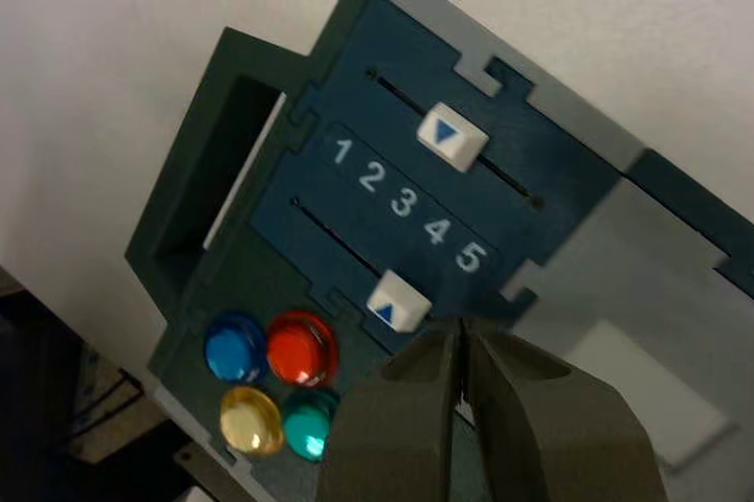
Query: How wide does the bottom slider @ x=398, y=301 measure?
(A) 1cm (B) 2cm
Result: (B)
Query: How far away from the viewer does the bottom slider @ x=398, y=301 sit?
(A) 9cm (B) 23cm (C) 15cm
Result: (C)
